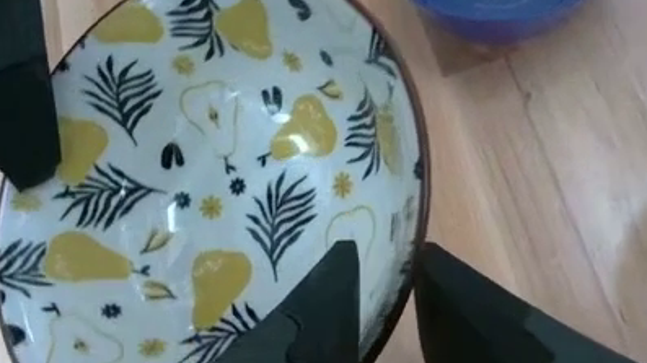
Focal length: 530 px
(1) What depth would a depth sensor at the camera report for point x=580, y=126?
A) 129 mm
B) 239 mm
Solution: B)
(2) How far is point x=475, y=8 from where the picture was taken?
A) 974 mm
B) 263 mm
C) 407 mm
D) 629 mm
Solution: B)
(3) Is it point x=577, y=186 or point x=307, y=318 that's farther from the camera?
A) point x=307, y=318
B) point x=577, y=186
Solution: B)
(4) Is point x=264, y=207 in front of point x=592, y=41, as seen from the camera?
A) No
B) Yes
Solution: B)
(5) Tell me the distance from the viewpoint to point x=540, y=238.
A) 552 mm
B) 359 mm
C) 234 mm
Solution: C)
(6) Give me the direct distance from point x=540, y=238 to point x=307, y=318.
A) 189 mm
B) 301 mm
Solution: A)
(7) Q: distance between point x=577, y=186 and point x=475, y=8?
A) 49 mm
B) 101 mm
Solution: B)
